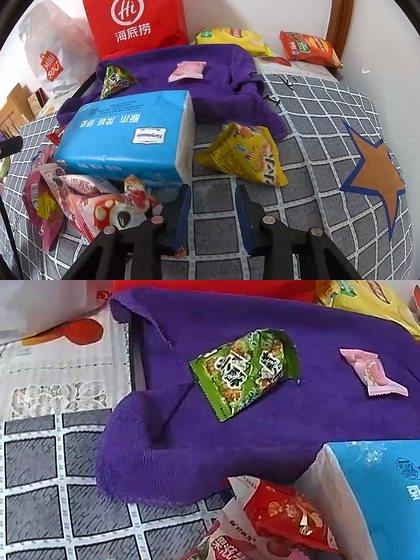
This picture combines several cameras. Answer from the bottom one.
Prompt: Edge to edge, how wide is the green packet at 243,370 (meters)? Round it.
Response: Best guess: 0.05 meters.

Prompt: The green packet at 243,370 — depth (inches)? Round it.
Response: It's roughly 10 inches from the lens.

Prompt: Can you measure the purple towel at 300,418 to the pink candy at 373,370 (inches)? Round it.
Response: I get 4 inches.

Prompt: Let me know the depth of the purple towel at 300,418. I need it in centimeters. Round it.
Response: Depth: 28 centimeters.

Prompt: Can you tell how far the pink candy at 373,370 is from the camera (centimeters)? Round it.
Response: That's 32 centimeters.

